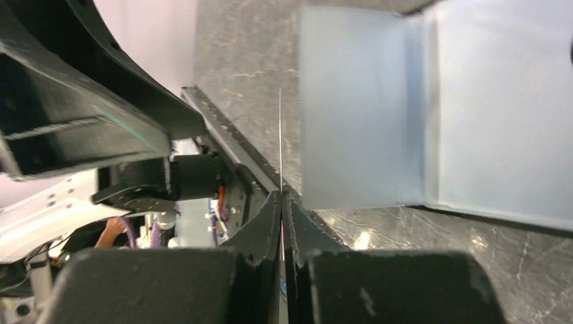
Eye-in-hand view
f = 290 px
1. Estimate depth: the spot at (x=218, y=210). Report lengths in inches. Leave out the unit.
16.8
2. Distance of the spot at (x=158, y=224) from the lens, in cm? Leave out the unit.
76.0
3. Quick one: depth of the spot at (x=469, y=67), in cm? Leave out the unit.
12.3
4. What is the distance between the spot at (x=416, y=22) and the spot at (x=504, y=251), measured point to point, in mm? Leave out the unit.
113
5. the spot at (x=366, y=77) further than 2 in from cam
yes
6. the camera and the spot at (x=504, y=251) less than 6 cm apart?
no
